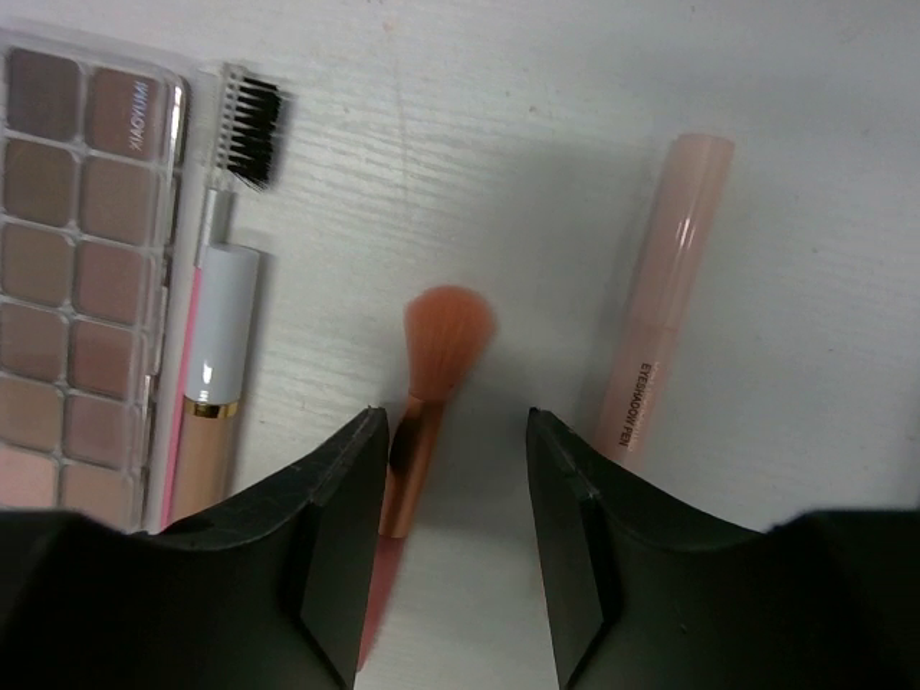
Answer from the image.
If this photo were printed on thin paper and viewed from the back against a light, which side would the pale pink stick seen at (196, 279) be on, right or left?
right
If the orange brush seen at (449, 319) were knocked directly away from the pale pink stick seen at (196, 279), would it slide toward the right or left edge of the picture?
right
